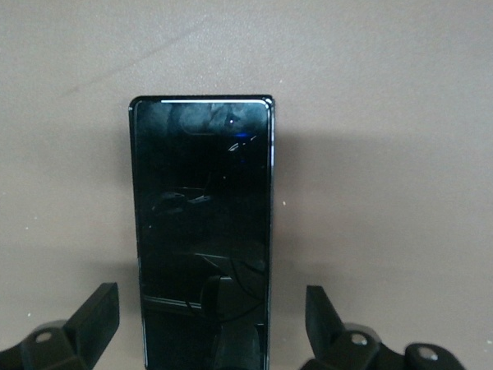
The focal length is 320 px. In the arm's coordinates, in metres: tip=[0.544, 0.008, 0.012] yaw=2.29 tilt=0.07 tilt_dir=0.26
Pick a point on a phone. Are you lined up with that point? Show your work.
Phone: pixel (203, 224)
Where the gripper would land: (216, 287)
Gap right in the picture ~ -0.006 m
Gap up in the picture ~ 0.034 m
Picture right, in the arm's axes = (cos(yaw), sin(yaw)) = (cos(2.29), sin(2.29)) = (-0.659, 0.752)
Picture up, in the arm's axes = (-sin(yaw), cos(yaw)) = (-0.752, -0.659)
Move = gap right * picture right + gap up * picture up = -0.006 * (-0.659, 0.752) + 0.034 * (-0.752, -0.659) = (-0.022, -0.027) m
Goal = tip + move = (0.544, 0.008) + (-0.022, -0.027) = (0.522, -0.019) m
Length of the move = sqrt((-0.022)**2 + (-0.027)**2) = 0.035 m
Lined up (within 0.02 m)? 0.035 >= 0.02, so no
